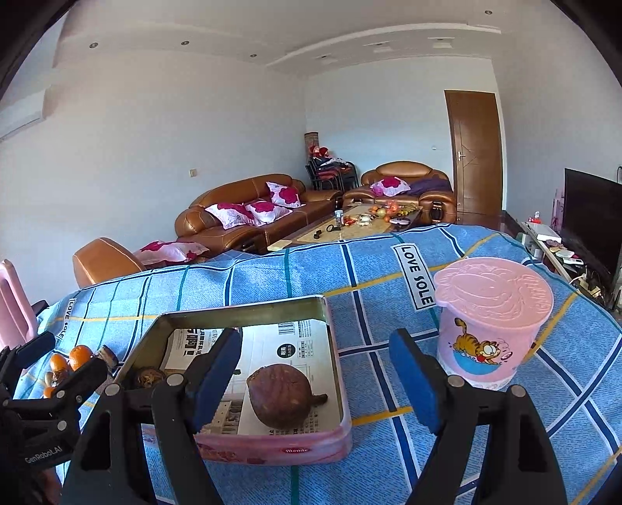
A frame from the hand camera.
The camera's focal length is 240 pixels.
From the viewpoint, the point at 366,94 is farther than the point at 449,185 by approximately 0.5 m.
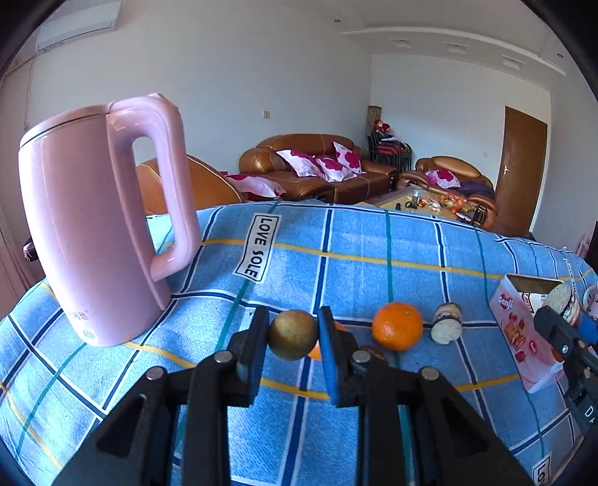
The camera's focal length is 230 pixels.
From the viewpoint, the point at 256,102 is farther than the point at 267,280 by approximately 1.8 m.
